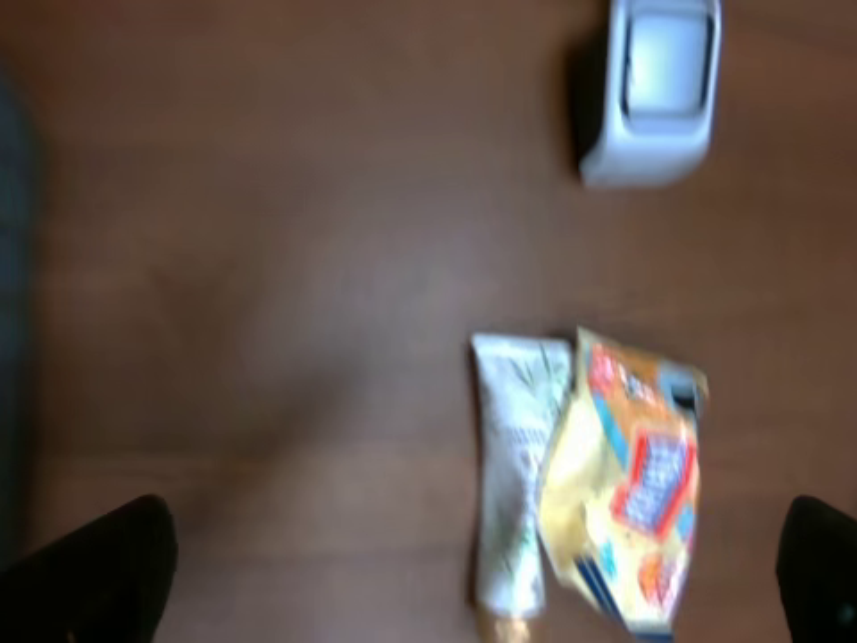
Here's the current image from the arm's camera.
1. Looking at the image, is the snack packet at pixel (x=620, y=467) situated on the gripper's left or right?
Right.
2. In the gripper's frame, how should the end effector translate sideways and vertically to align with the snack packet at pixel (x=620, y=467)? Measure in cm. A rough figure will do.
Right: 11 cm; down: 21 cm.
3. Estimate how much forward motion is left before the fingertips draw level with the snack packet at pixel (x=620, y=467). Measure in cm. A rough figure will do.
27 cm.
